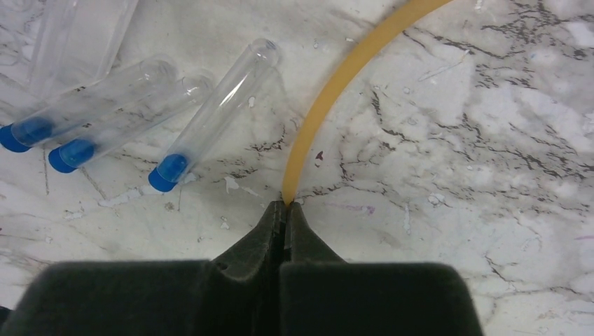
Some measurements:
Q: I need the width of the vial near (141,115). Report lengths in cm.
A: 1.3 cm.
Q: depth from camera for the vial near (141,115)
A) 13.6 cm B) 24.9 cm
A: A
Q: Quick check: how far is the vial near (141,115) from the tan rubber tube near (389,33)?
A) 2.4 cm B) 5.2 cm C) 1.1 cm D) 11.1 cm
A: D
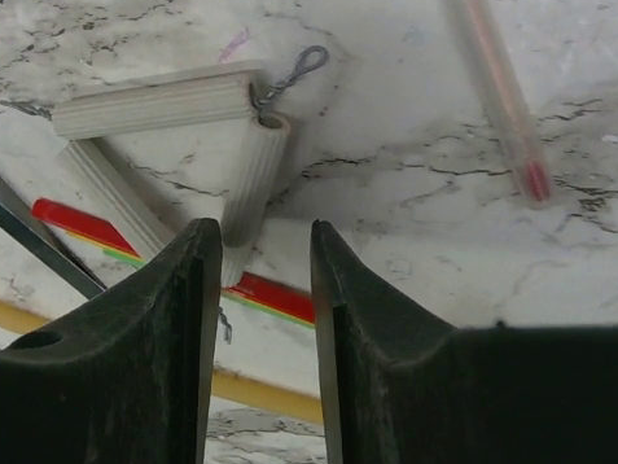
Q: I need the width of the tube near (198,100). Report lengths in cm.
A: 1.1 cm.
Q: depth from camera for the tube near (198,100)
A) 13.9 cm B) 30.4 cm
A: A
